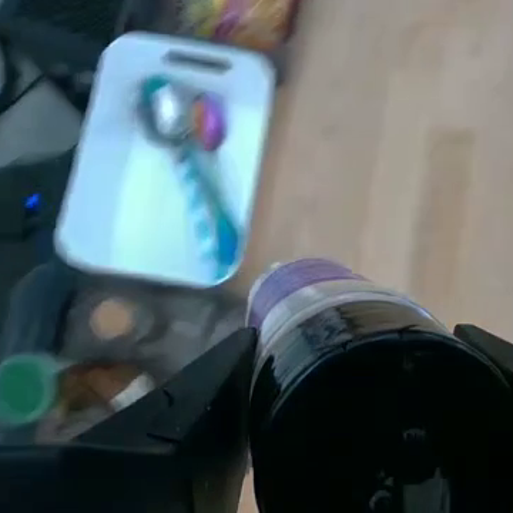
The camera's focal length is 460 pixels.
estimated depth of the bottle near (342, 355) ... 3 inches.
